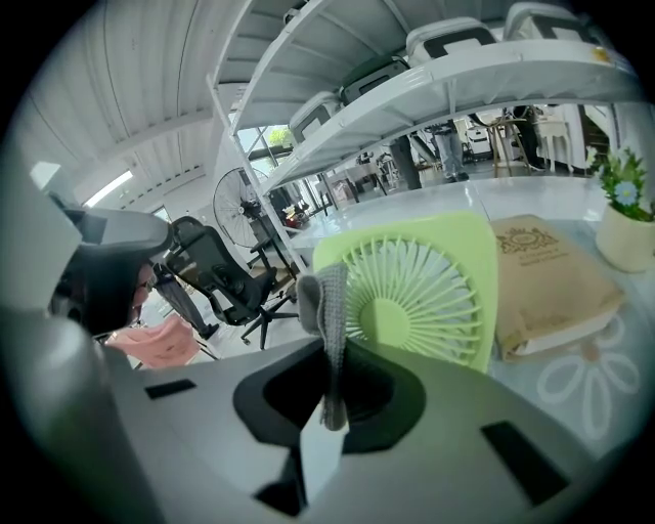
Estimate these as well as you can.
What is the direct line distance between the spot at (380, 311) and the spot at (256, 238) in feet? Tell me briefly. The spot at (256, 238) lies at a distance from the spot at (380, 311) of about 12.3 ft.
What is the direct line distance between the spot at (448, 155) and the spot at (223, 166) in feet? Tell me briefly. The spot at (223, 166) lies at a distance from the spot at (448, 155) of about 15.6 ft.
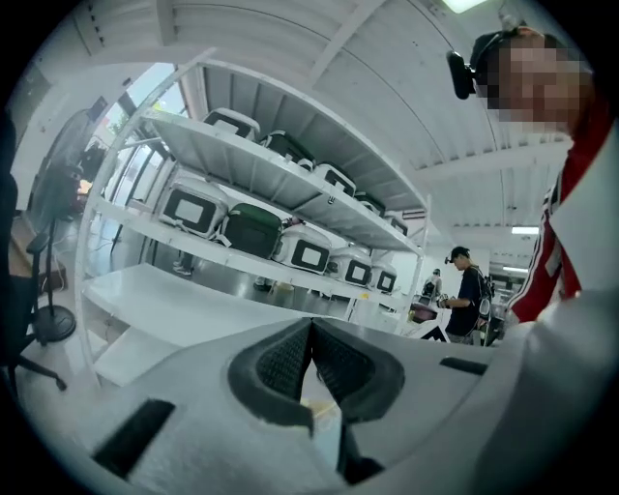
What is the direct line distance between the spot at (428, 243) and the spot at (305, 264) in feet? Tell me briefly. The spot at (305, 264) lies at a distance from the spot at (428, 243) of about 17.4 ft.
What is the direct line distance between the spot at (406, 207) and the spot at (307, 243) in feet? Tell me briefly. The spot at (307, 243) lies at a distance from the spot at (406, 207) of about 3.6 ft.
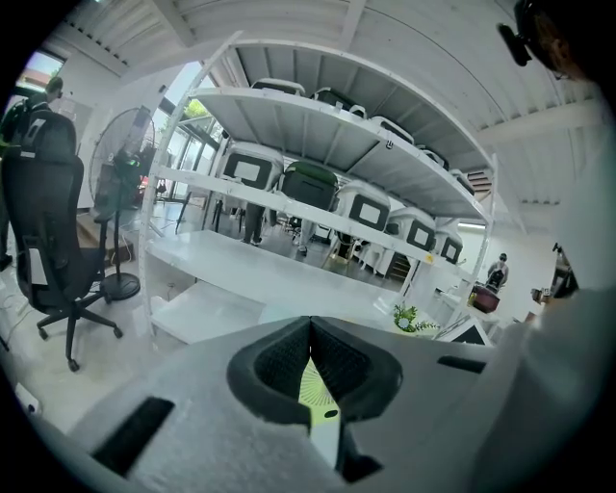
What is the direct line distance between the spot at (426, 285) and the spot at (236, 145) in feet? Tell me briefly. The spot at (236, 145) lies at a distance from the spot at (426, 285) of about 6.1 ft.
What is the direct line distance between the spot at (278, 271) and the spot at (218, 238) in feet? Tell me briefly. The spot at (218, 238) lies at a distance from the spot at (278, 271) of about 1.9 ft.
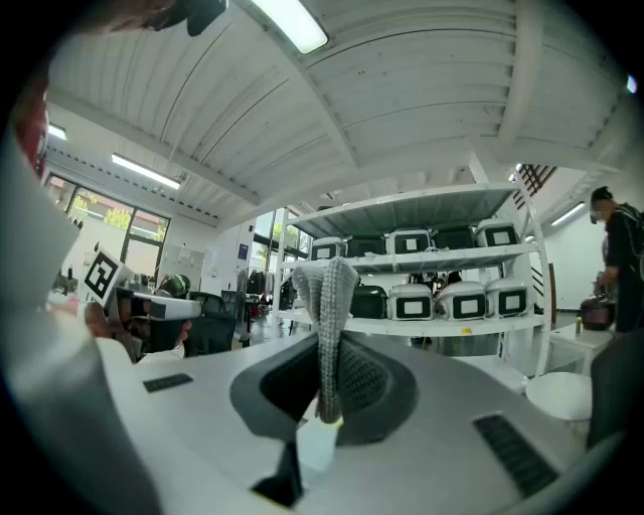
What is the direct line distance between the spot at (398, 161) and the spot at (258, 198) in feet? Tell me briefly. The spot at (258, 198) lies at a distance from the spot at (398, 161) of about 8.2 ft.
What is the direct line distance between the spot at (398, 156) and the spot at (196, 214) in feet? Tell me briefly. The spot at (196, 214) lies at a distance from the spot at (398, 156) of about 14.2 ft.
